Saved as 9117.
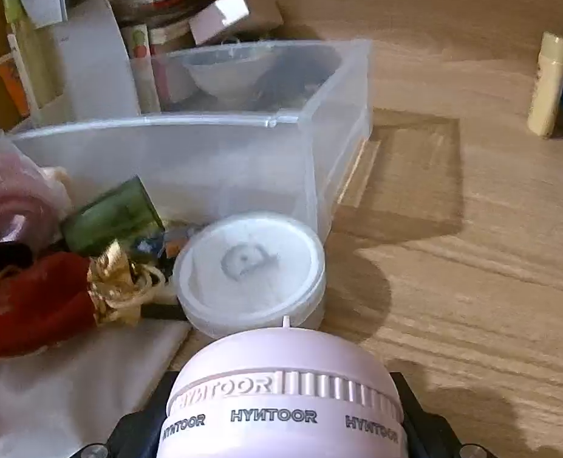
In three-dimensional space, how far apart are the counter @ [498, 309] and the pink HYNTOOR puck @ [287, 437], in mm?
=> 140
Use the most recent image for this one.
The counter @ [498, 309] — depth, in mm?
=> 155
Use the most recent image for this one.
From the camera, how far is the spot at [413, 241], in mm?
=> 198
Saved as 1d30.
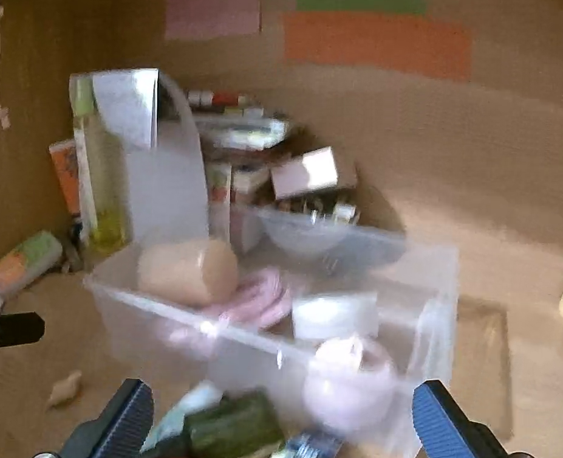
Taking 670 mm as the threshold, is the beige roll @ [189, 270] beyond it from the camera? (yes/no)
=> No.
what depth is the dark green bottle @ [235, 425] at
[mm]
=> 187
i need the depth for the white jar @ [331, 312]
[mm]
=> 246
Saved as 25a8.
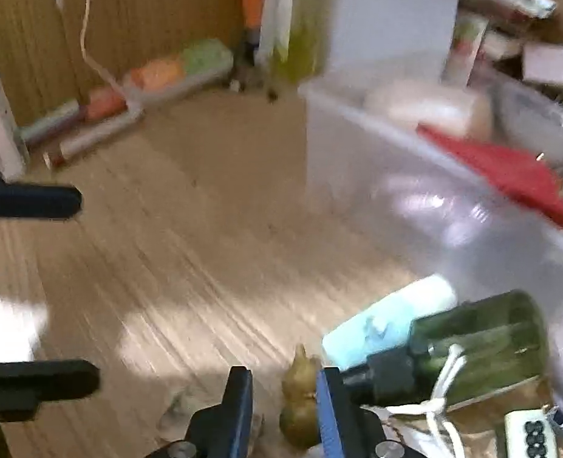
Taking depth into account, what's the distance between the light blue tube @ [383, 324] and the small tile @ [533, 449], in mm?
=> 91
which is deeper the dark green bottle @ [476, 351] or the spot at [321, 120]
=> spot at [321, 120]
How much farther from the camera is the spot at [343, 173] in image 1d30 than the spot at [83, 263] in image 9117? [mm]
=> 237
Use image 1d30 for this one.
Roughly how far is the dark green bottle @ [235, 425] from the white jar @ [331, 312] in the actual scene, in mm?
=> 99
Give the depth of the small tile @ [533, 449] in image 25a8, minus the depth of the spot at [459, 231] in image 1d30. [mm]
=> -285
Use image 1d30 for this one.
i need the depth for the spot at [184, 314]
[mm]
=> 218
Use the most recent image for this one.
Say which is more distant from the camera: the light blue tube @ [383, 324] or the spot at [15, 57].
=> spot at [15, 57]
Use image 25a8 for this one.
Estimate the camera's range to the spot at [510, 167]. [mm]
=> 135
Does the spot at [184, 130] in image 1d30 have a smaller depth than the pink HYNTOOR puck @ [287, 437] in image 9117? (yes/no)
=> No.
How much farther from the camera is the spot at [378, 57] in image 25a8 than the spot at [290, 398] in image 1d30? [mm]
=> 99
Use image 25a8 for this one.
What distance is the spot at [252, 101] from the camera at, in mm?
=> 328
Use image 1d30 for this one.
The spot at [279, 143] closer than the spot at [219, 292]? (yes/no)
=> No.
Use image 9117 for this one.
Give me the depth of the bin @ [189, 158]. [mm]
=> 189
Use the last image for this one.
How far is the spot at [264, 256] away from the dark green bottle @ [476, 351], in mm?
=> 119
